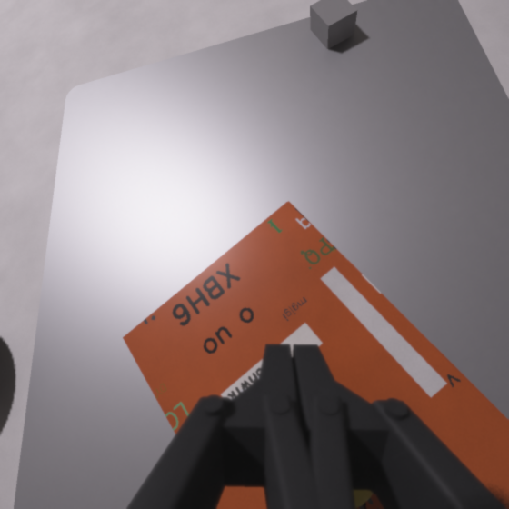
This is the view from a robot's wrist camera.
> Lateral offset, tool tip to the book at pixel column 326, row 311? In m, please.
That's 0.028 m right.
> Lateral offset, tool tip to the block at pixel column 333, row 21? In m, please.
That's 0.047 m right.
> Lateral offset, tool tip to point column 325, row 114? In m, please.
That's 0.041 m right.
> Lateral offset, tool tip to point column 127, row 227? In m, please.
That's 0.119 m left.
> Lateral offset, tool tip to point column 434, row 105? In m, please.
That's 0.117 m right.
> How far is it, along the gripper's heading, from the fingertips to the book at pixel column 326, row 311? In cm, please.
I'd say 6.9 cm.
